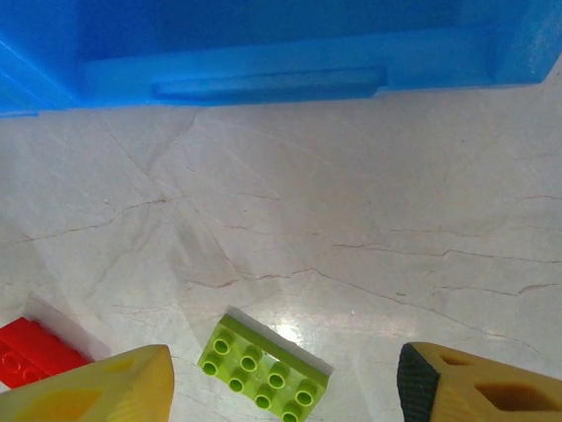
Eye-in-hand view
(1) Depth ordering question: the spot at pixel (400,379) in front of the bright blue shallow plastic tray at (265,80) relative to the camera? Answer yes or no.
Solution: Yes
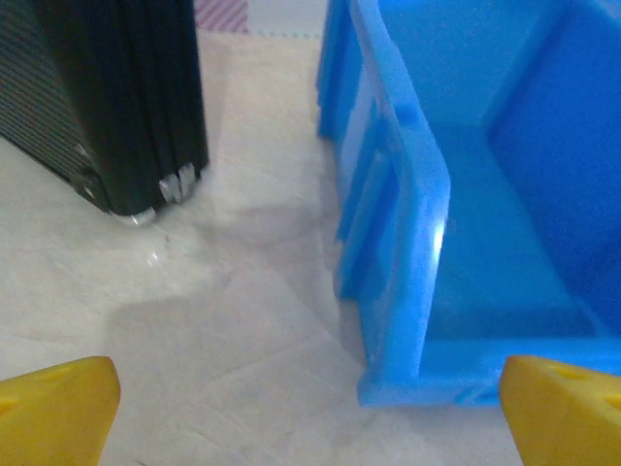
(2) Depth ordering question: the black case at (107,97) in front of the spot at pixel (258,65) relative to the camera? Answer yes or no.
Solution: Yes
